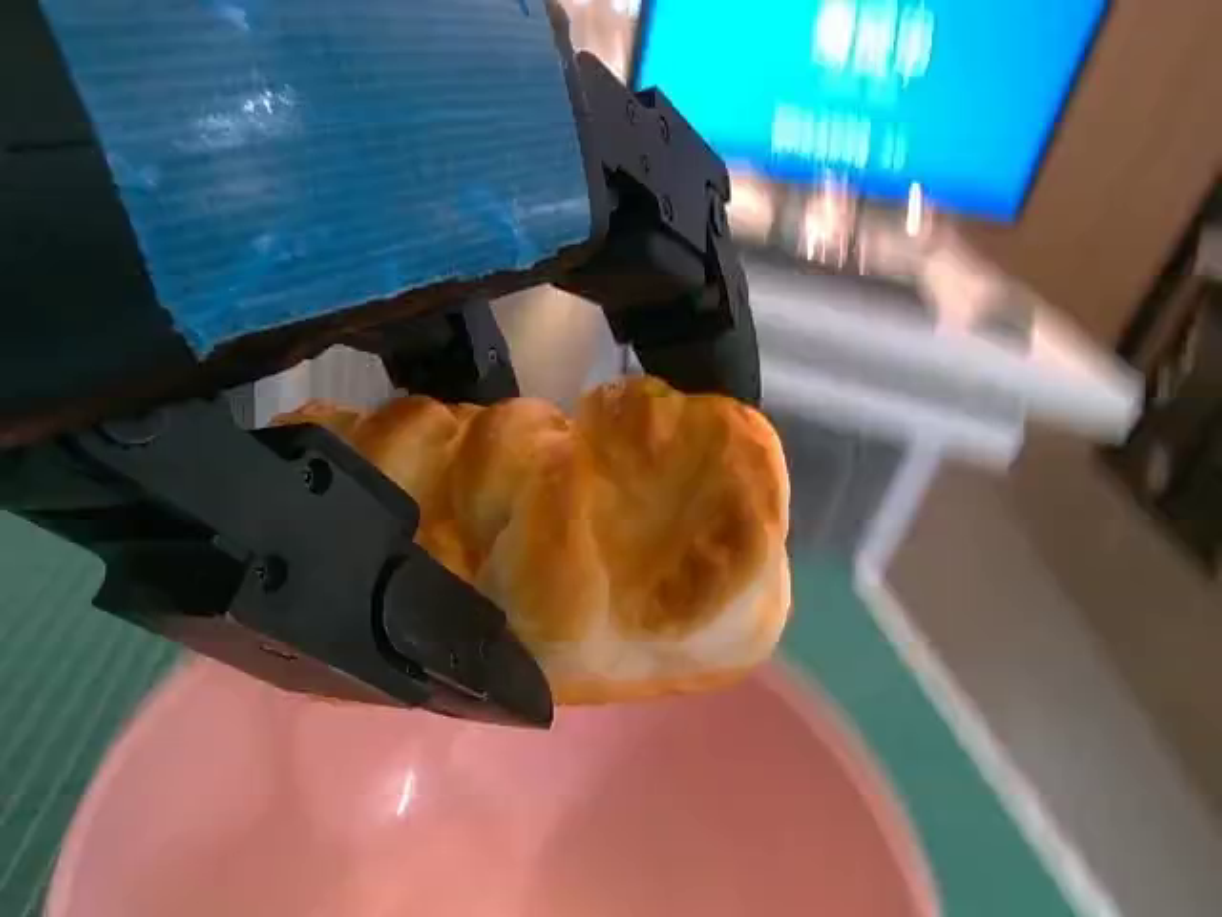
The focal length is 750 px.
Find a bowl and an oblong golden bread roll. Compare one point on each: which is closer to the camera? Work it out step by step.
Bowl: pixel (249, 797), depth ≈ 18.1 cm
Oblong golden bread roll: pixel (625, 564), depth ≈ 12.1 cm
Compare the depths: 12.1 < 18.1
Closer: oblong golden bread roll
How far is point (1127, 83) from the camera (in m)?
2.188
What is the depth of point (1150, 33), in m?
2.133
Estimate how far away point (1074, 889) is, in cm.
29.5
